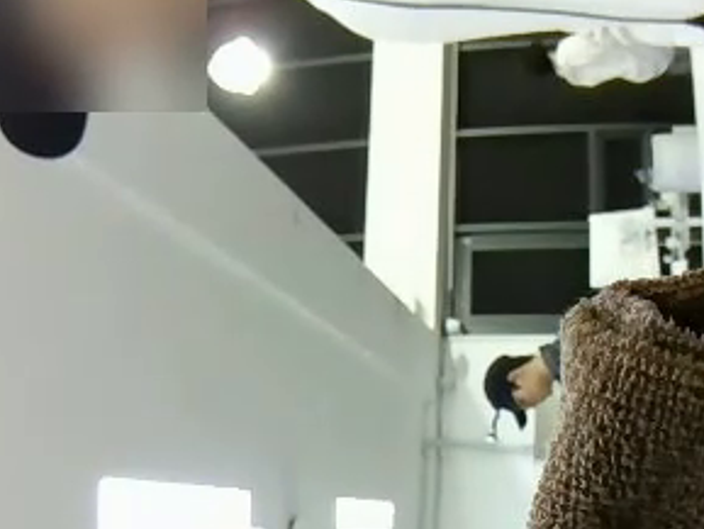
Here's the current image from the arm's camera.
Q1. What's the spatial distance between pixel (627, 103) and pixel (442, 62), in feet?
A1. From pixel (627, 103) to pixel (442, 62) it is 5.0 feet.

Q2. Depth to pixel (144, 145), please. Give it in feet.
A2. The distance from the camera to pixel (144, 145) is 9.8 feet.

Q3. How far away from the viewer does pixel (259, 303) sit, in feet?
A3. The range from the camera to pixel (259, 303) is 12.5 feet.

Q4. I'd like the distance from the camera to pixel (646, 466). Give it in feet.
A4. Pixel (646, 466) has a depth from the camera of 0.4 feet.

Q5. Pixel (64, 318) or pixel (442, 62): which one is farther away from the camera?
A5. Of pixel (64, 318) and pixel (442, 62), the one with the larger depth is pixel (442, 62).

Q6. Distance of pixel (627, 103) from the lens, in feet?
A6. Pixel (627, 103) appears at a camera distance of 22.4 feet.

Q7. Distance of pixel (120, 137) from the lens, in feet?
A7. In this image, the depth of pixel (120, 137) is roughly 9.3 feet.

